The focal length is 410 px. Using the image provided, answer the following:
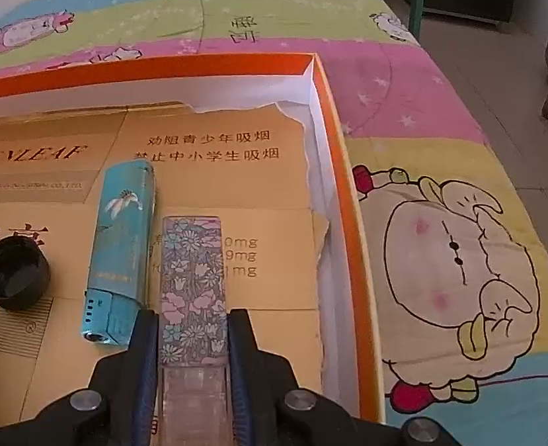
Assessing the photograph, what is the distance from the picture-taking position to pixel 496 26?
175.4cm

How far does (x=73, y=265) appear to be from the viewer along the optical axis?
0.494 ft

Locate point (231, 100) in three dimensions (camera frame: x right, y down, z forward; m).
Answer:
(-0.023, -0.070, 0.224)

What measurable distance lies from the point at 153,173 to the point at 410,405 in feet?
0.461

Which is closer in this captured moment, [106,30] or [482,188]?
[482,188]

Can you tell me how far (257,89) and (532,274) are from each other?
0.174 metres

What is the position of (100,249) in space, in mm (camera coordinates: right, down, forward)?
(-66, 10, 145)

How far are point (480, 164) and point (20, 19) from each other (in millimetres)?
514

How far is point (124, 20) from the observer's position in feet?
1.109

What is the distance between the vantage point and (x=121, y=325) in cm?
12.5

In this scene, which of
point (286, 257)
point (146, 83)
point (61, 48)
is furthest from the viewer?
point (61, 48)

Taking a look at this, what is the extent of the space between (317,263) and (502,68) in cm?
171.6

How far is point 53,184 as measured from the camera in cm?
18.2

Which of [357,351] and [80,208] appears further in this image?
[80,208]

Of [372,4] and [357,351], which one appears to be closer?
[357,351]

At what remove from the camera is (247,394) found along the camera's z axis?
8.0cm

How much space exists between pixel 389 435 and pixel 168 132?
186mm

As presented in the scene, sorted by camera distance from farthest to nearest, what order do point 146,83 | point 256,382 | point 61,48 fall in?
point 61,48
point 146,83
point 256,382

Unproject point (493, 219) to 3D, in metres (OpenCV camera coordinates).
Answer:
(0.110, -0.001, 0.180)

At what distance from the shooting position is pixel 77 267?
5.92 inches

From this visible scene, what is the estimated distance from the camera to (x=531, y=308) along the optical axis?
0.485 feet

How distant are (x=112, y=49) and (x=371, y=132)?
21.9cm

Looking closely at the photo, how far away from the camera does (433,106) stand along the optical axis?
243 mm
